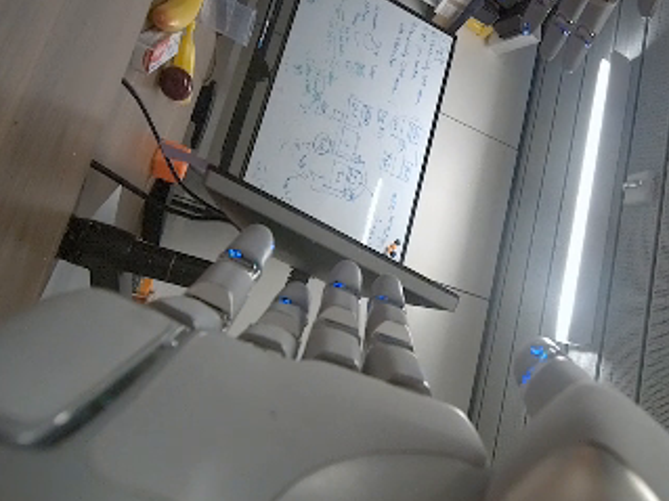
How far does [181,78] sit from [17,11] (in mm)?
578

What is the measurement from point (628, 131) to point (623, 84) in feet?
0.819

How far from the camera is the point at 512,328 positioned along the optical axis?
7.472ft

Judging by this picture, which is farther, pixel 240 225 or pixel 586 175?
pixel 586 175

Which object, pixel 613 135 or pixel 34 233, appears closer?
pixel 34 233

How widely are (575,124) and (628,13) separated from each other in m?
0.527

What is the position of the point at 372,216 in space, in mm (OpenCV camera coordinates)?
(192, -145, 2163)

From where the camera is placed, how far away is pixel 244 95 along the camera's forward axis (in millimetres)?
2052

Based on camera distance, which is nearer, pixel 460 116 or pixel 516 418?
pixel 516 418

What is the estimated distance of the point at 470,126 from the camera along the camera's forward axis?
8.546 feet

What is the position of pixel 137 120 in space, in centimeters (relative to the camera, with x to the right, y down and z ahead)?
(-29.8, -19.0, 80.9)

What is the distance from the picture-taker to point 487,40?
2.659 m

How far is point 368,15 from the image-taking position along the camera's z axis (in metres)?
2.229

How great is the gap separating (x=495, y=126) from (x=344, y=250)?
7.634ft

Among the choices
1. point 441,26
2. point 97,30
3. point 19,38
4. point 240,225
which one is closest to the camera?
point 19,38

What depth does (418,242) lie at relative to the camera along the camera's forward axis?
2.480 meters

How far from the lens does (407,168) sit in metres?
2.216

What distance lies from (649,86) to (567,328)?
1032 mm

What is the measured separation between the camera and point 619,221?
5.739 ft

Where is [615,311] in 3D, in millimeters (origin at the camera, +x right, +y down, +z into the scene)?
(1109, 223, 1655)

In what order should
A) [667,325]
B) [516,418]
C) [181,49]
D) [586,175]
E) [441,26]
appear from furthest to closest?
[441,26]
[516,418]
[586,175]
[667,325]
[181,49]

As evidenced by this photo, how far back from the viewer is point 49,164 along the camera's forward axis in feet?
1.370

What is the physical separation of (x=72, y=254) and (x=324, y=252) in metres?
0.272
